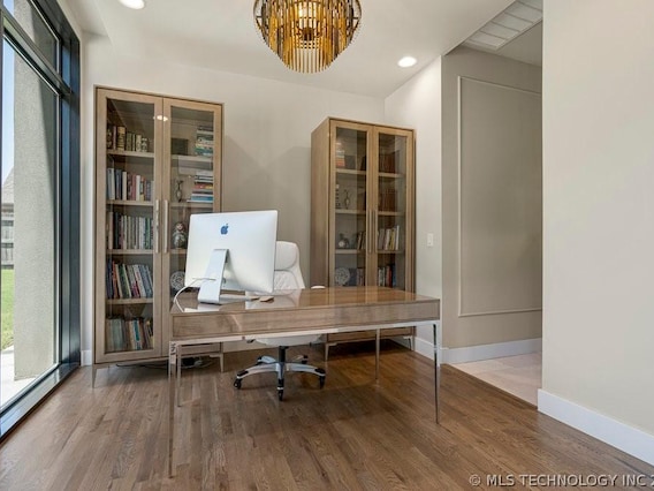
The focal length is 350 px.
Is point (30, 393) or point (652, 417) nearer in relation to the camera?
point (652, 417)

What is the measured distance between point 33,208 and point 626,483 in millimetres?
3588

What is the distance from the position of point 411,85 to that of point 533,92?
1156 millimetres

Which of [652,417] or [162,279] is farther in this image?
[162,279]

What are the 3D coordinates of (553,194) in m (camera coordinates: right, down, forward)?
(1.36, -0.31, 2.14)

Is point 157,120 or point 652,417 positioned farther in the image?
point 157,120

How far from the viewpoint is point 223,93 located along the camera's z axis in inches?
131

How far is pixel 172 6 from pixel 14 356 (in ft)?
8.18

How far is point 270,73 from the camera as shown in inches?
132

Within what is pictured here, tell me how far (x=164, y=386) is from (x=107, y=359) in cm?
48

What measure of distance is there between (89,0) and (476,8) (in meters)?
2.71

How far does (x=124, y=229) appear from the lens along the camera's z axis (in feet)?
8.82

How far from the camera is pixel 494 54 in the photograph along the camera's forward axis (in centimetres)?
329

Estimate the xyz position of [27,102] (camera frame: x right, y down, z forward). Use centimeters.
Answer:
(-196, -94, 226)

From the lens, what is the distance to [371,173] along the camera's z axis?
11.1 ft

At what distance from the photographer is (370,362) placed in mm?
3069

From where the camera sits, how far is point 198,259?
1952 millimetres

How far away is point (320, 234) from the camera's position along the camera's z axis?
11.0ft

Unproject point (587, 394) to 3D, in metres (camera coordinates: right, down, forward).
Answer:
(1.42, 0.81, 1.95)

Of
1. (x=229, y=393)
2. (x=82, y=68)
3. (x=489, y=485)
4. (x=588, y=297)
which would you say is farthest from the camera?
(x=82, y=68)

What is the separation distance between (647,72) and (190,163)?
9.31ft

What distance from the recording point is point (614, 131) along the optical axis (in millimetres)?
1822

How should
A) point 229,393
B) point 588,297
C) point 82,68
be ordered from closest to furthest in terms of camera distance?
point 588,297, point 229,393, point 82,68
